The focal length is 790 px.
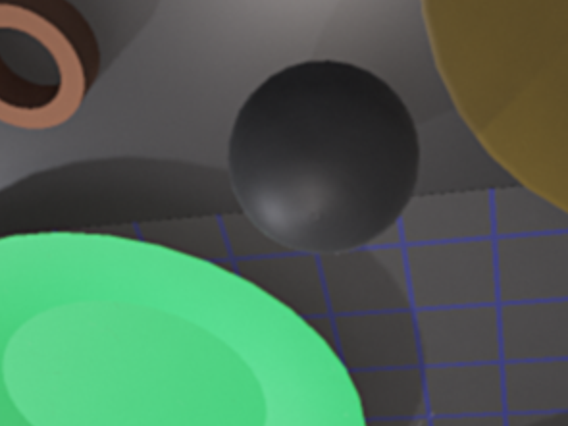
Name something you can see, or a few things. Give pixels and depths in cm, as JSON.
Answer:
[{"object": "ball", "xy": [324, 157], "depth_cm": 24.2}]

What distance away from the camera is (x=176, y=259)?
1.092 ft

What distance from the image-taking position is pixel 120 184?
13.25 inches

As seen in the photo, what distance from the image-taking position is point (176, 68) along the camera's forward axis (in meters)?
0.300

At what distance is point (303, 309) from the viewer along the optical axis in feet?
1.201
